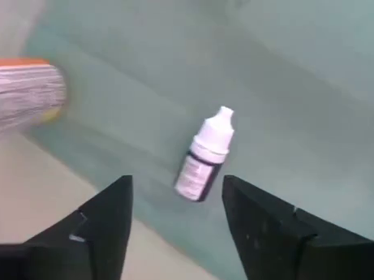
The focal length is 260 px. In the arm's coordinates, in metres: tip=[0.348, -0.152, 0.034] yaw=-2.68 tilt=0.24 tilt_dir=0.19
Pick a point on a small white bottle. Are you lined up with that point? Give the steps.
Small white bottle: at (202, 156)
Spot straight below the gripper: (191, 169)
Gap right in the picture ≈ 0.004 m
Gap up in the picture ≈ 0.007 m
Picture right, in the arm's axes = (cos(yaw), sin(yaw)) = (cos(-2.68), sin(-2.68)) = (-0.895, -0.445)
Picture up, in the arm's axes = (-sin(yaw), cos(yaw)) = (0.445, -0.895)
Move = gap right · picture right + gap up · picture up = 0.004 · (-0.895, -0.445) + 0.007 · (0.445, -0.895) = (0.000, -0.008) m
Goal = tip + move = (0.348, -0.152) + (0.000, -0.008) = (0.348, -0.160) m
Length of the move = √(0.000² + (-0.008)²) = 0.008 m
Lined up (within 0.02 m)? 0.008 < 0.02, so yes
